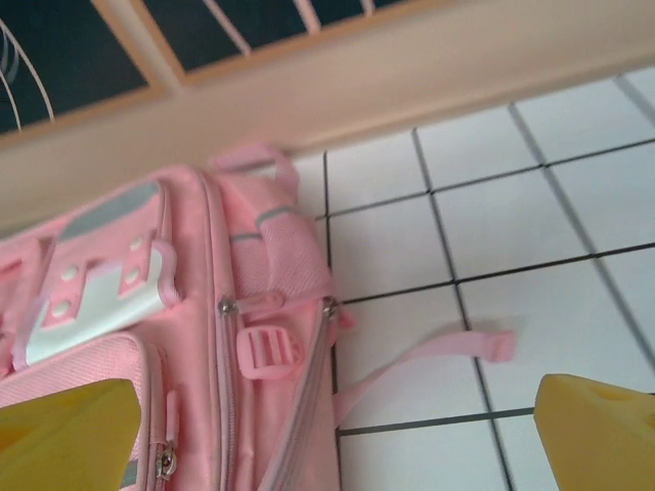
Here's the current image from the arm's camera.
What's the depth to the spot at pixel (121, 330)?
25.9 cm, roughly.

Which is closer: the backpack near (205, 338), the loose pink strap near (448, 345)?
Going with the backpack.

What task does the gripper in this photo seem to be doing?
It seems to be reaching toward a pink backpack to handle it or one of its straps.

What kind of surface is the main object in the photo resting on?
It is resting on a surface of white square tiles with dark grout lines.

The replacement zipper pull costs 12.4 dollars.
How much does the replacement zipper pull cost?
The replacement zipper pull costs 12.4 dollars.

What's the distance from my viewpoint to the spot at pixel (522, 130)?
The depth is 38.7 cm.

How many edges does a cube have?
Twelve edges

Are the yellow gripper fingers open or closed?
The gripper is open, with its fingers wide apart.

